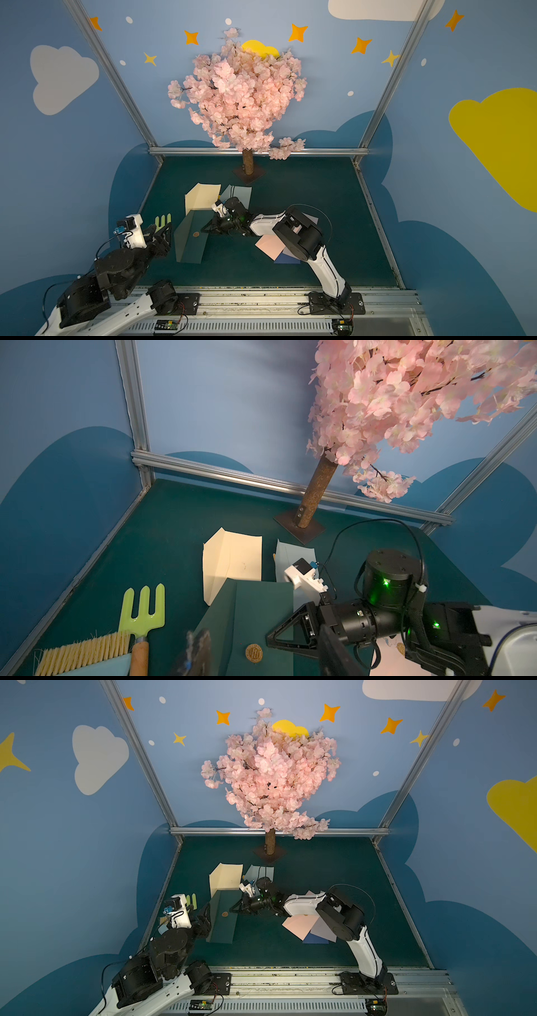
the rake @ x=142, y=613 lateral offset from jaws: left by 22.3 centimeters
the rake @ x=142, y=613 offset from the fingertips along pointing direction: 17.4 centimeters
